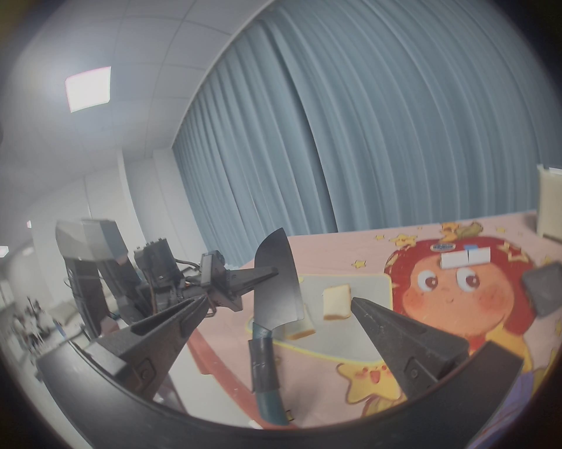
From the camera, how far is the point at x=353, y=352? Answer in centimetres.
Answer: 15.0cm
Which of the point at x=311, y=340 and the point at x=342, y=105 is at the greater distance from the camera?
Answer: the point at x=342, y=105
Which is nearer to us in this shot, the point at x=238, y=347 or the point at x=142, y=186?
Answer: the point at x=238, y=347
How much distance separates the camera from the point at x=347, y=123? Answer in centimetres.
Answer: 81.0cm
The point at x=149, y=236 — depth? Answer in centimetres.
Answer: 258.9cm
